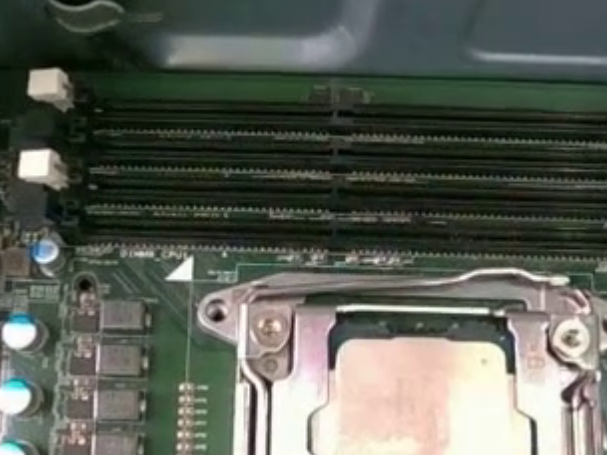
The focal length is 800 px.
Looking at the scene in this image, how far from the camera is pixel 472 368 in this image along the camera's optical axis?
17.8 centimetres

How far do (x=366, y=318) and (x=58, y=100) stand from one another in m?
0.088

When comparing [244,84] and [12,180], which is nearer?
[12,180]

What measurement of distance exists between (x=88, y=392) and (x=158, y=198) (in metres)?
0.049

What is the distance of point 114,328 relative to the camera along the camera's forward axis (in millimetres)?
177

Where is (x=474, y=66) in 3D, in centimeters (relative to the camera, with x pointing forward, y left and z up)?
(20.8, -4.2, 4.0)

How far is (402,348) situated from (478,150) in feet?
0.178

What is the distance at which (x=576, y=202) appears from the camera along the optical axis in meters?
0.198

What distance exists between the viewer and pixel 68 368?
17.9cm

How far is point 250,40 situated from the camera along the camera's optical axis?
0.204m

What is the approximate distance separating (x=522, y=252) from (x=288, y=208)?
0.057m

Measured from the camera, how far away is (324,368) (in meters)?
0.177

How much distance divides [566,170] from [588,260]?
0.022 m

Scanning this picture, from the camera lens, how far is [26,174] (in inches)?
6.91

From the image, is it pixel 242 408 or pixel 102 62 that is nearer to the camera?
pixel 242 408

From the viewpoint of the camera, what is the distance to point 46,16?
0.187 m

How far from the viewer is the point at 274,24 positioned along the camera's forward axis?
0.199 meters

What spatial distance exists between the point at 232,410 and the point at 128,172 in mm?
63

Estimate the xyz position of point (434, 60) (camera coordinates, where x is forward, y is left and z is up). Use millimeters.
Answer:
(205, -32, 41)

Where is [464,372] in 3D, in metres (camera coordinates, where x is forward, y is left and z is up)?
(0.178, -0.036, -0.033)
